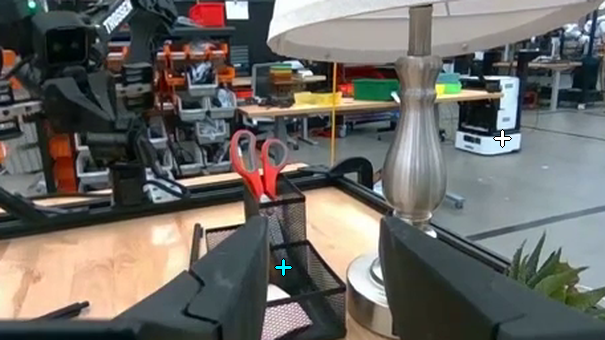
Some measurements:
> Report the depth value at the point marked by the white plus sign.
In this image, the depth of the point marked by the white plus sign is roughly 4353 mm.
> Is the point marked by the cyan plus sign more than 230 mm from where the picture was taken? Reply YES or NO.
YES
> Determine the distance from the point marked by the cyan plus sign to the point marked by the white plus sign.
The point marked by the white plus sign lies at a distance from the point marked by the cyan plus sign of about 4386 mm.
